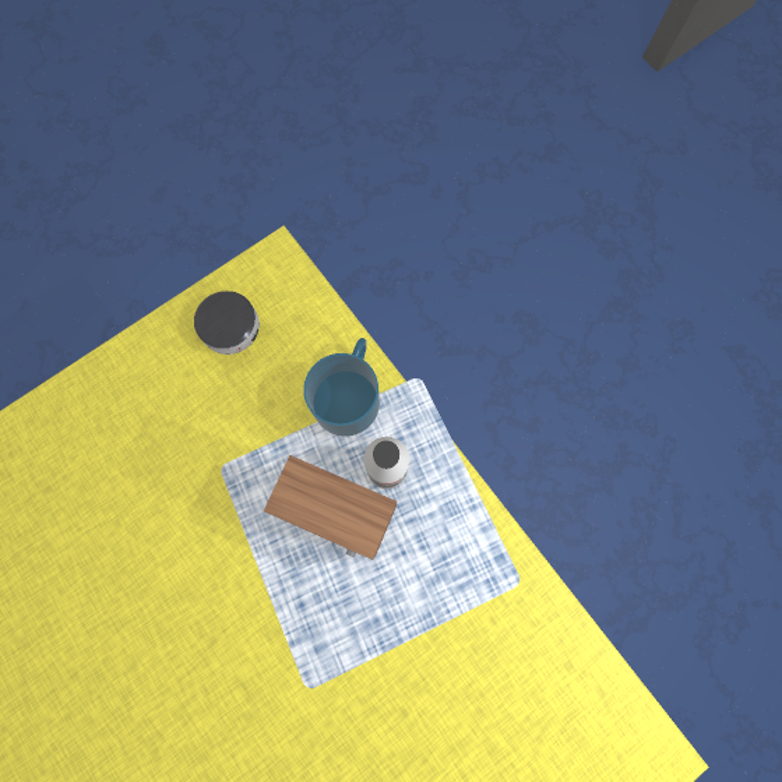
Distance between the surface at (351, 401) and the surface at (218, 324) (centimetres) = 21.0
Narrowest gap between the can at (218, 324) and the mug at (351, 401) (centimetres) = 11.3
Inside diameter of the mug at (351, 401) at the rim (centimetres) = 8.9
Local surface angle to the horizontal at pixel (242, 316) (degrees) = 0
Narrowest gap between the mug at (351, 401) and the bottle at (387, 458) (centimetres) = 3.4
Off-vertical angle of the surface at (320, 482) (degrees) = 90
